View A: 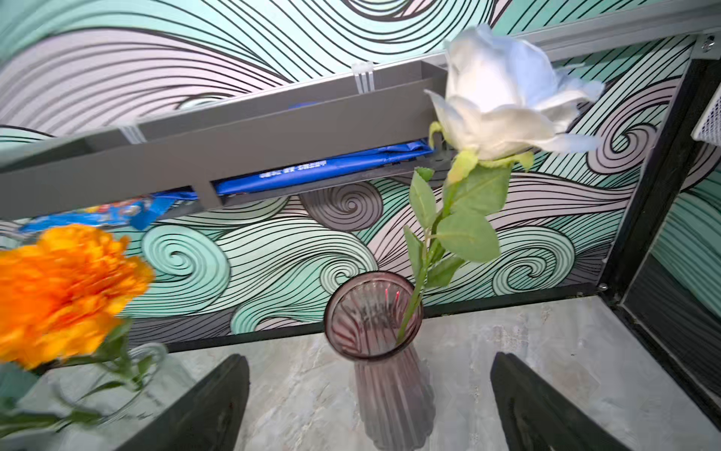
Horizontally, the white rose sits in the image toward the right.
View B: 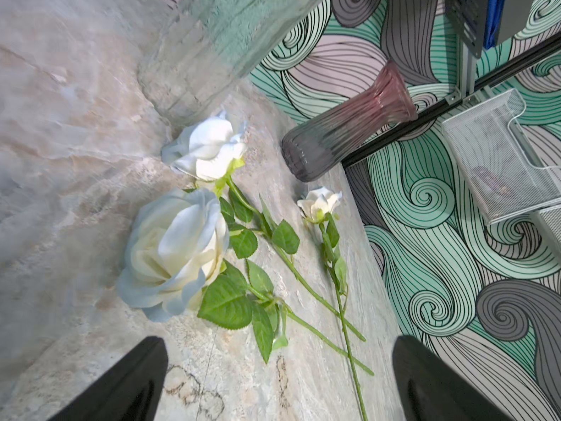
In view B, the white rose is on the left.
